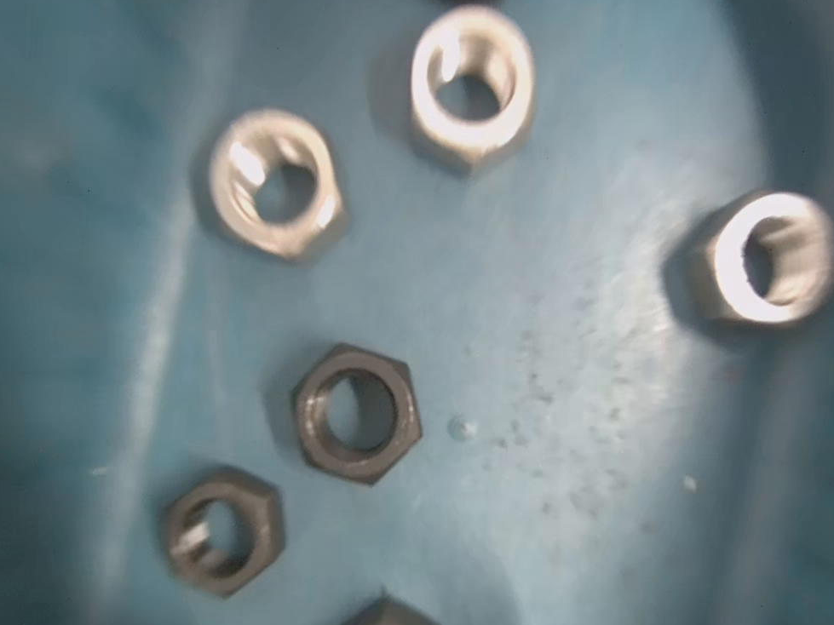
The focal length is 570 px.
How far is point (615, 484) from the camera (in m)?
0.12
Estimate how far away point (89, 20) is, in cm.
8.8
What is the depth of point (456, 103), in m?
0.12
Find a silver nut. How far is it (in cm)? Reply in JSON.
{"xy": [471, 43], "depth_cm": 10.9}
